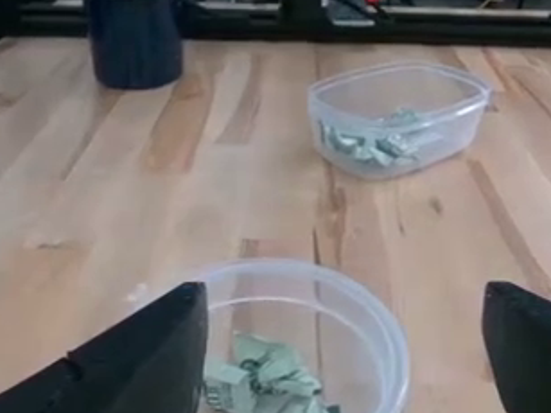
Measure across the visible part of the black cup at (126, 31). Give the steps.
True size ≈ 7.8 cm
Edges: (90, 35), (176, 27)
Size in the image = √((176 - 90)² + (35 - 27)²) = 86 px
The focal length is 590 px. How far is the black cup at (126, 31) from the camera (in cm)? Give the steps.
Distance = focal length · true size / size in the image = 590 · 7.8 / 86 = 53.5 cm
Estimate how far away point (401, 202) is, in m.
0.398
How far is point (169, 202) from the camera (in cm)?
39.1
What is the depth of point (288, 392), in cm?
23.8
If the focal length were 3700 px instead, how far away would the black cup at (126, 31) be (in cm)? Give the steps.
Distance = focal length · true size / size in the image = 3700 · 7.8 / 86 = 335.6 cm
